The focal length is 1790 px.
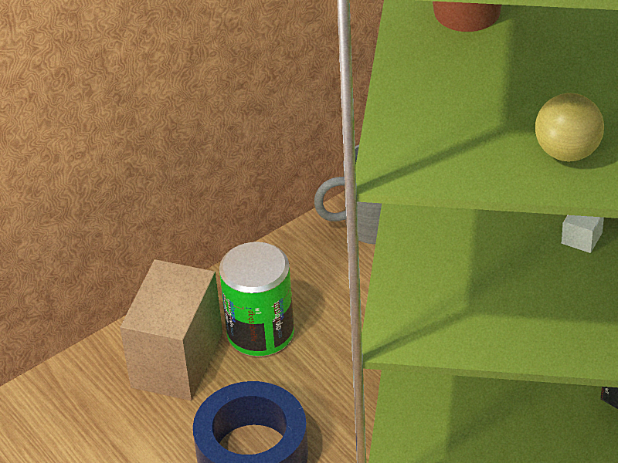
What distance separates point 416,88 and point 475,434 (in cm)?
43.6

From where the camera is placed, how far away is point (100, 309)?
2.233m

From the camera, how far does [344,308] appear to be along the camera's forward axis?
199.1 centimetres

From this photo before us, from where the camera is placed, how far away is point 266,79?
85.96 inches

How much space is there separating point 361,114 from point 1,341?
21.87 inches

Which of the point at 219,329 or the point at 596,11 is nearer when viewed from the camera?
the point at 596,11

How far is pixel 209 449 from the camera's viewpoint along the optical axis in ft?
5.906

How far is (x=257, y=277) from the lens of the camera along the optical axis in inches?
73.97

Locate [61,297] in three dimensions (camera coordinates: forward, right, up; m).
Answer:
(2.175, -0.300, -0.080)

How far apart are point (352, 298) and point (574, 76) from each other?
0.906 ft

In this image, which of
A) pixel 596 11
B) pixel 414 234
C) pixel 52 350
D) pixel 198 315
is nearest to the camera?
pixel 596 11

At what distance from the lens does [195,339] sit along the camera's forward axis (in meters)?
1.878

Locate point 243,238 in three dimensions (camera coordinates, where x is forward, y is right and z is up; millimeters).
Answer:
(2334, -85, -10)

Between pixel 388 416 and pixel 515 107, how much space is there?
0.445m

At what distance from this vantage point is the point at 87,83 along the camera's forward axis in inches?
78.71

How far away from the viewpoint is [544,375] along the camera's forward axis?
1620 millimetres

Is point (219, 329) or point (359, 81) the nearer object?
point (219, 329)
